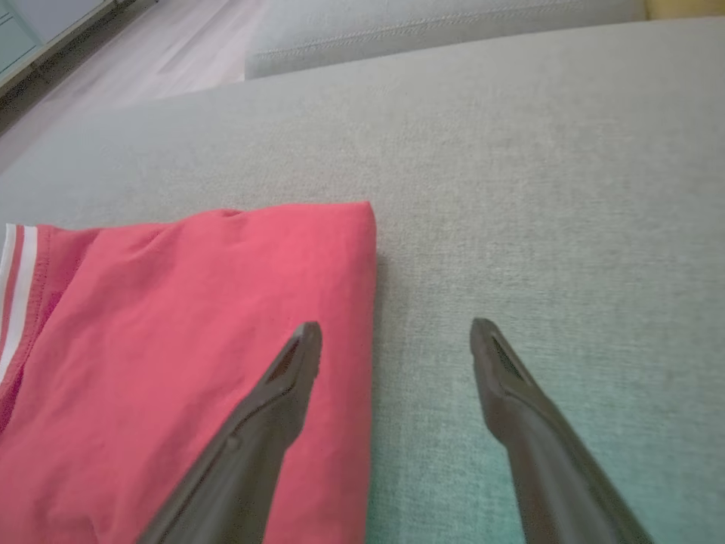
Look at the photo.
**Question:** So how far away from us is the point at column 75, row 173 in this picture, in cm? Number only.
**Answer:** 37.1

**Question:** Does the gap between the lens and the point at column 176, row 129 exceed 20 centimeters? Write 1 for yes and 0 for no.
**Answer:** 1

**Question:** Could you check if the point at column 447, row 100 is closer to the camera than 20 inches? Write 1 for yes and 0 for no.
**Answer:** 1

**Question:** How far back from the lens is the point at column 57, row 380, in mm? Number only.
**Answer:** 174

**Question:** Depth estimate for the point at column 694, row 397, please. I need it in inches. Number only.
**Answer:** 4.6

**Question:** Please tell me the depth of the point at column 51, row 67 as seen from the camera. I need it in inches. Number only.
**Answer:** 84.3

